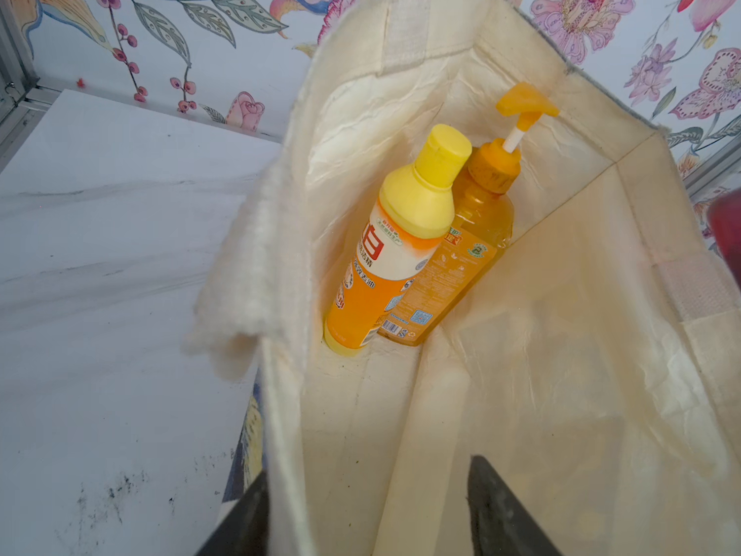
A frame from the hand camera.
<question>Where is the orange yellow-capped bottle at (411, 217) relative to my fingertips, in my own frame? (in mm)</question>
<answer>Go 20 mm right, 32 mm up and 142 mm forward.</answer>
